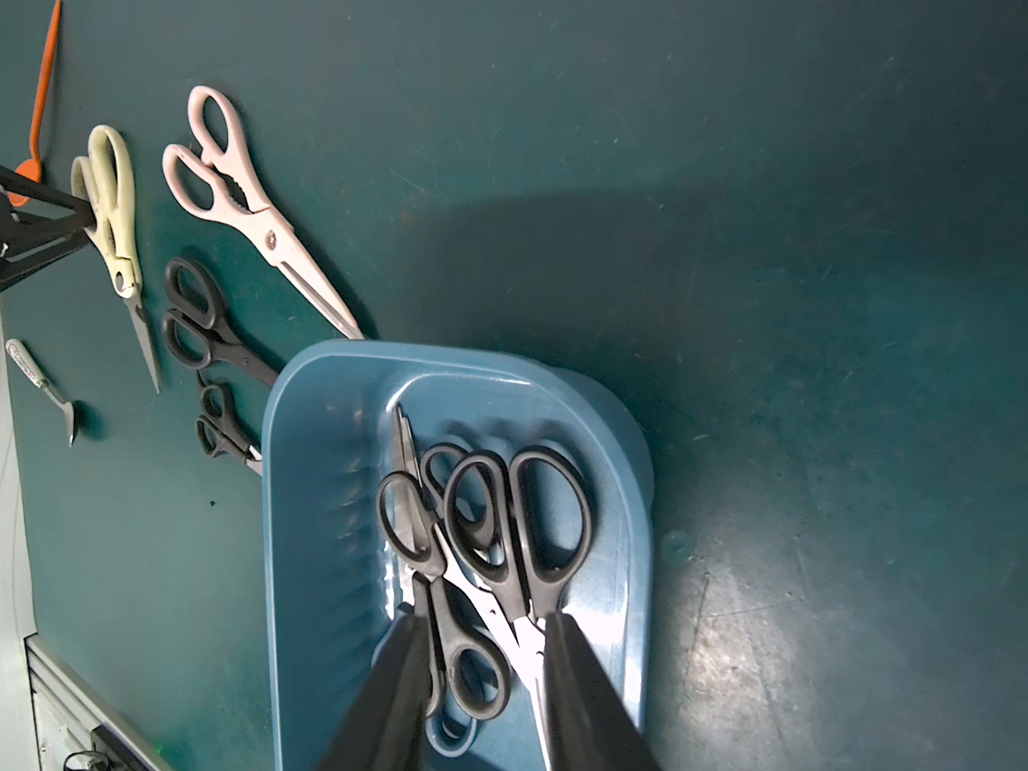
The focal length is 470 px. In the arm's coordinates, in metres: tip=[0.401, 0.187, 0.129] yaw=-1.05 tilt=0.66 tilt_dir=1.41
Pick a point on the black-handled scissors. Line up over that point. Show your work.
Black-handled scissors: pixel (205, 323)
Spot straight below the gripper: (616, 495)
Offset right in the image ≈ -0.279 m
Offset up in the image ≈ 0.072 m
Image right, in the arm's axes = (cos(yaw), sin(yaw)) = (cos(-1.05), sin(-1.05)) = (0.498, -0.867)
Image up, in the arm's axes = (-sin(yaw), cos(yaw)) = (0.867, 0.498)
Move = offset right · image right + offset up · image up = -0.279 · (0.498, -0.867) + 0.072 · (0.867, 0.498) = (-0.077, 0.278) m
New position = tip + move = (0.401, 0.187) + (-0.077, 0.278) = (0.324, 0.465) m
Length of the move = √((-0.077)² + 0.278²) = 0.288 m
Lined up already (within 0.02 m)? 0.288 ≥ 0.02, so no
